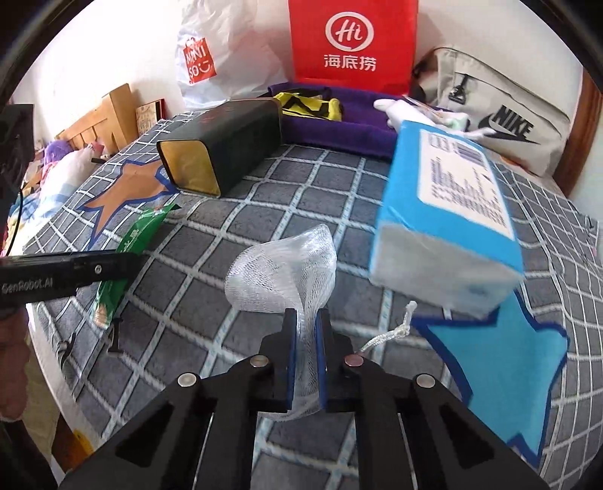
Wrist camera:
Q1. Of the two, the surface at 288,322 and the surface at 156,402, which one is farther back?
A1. surface at 288,322

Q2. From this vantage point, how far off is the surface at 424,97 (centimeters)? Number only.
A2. 32.3

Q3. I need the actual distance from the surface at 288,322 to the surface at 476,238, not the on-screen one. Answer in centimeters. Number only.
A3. 10.1

